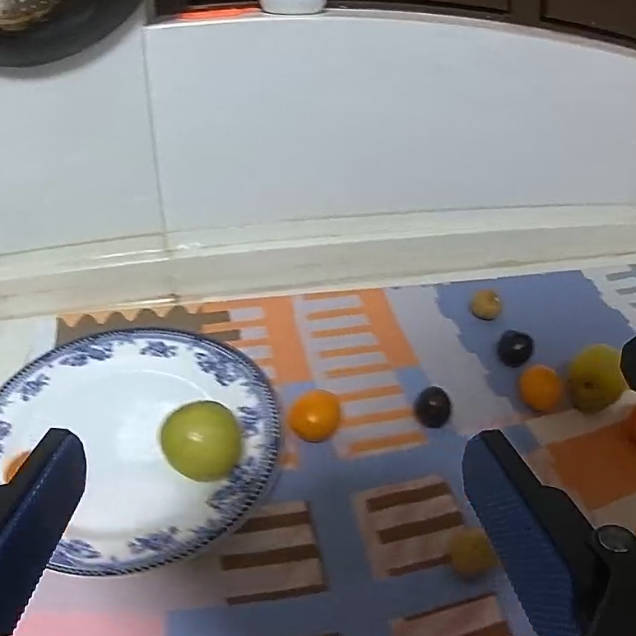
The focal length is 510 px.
Q1. Which object, the blue-rimmed white plate or the small orange at (313, 418), has more distance to the camera?
A1. The blue-rimmed white plate.

Q2. Width of the small orange at (313, 418) please. In millimeters, please.
A2. 35mm.

Q3. Edge to edge, how wide is the green apple at (199, 436)? In millimeters, please.
A3. 45mm.

Q4. Find the distance between the green apple at (199, 436) and the small orange at (313, 418). In millimeters, please.
A4. 75mm.

